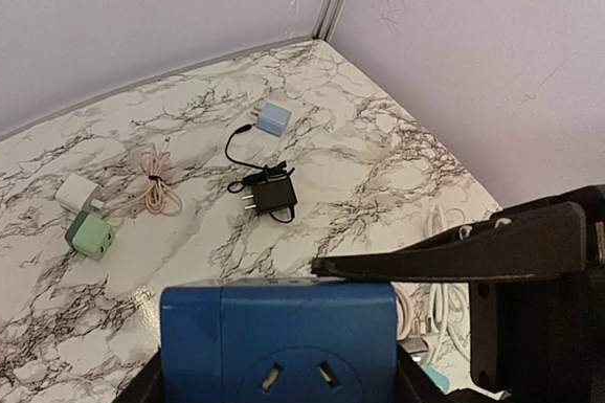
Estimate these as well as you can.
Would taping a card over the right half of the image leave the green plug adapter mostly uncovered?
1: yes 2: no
1
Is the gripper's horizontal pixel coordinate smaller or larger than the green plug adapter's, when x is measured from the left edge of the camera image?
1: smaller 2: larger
2
